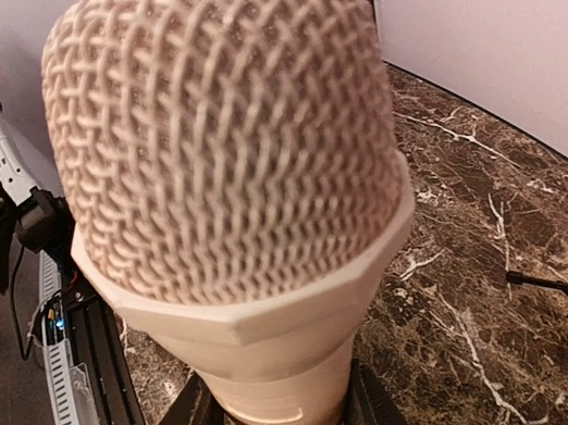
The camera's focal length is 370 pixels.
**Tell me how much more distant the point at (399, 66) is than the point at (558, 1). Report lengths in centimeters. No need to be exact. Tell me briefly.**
Roughly 42 cm.

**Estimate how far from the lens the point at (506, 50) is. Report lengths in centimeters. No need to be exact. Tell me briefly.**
It's about 51 cm away.

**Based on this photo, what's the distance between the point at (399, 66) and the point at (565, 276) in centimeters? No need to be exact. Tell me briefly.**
That's roughly 61 cm.

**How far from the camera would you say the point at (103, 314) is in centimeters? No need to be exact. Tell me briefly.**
The depth is 47 cm.

